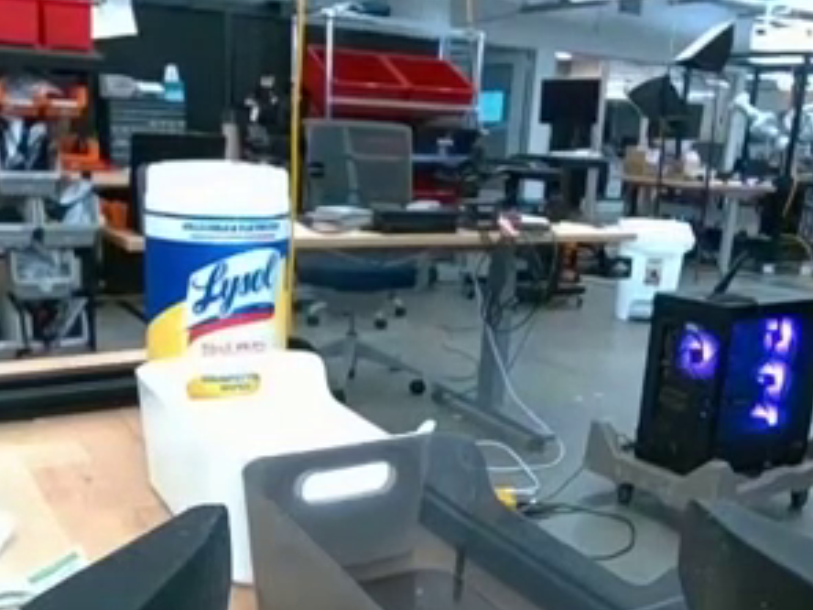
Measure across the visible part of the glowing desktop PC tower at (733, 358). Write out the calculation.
Physical span ≈ 45.5 cm
Endpoints: (717, 459), (743, 296)
Span in pixels = √((743 − 717)² + (459 − 296)²) = 165 px
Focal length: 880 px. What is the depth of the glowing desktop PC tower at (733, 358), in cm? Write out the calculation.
Depth = focal length × physical span ÷ span in pixels = 880 × 45.5 ÷ 165 = 242.7 cm
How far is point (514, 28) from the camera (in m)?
5.52
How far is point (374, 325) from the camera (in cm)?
430.6
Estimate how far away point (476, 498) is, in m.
0.49
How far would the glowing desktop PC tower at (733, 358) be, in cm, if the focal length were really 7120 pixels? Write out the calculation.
Depth = focal length × physical span ÷ span in pixels = 7120 × 45.5 ÷ 165 = 1963.4 cm
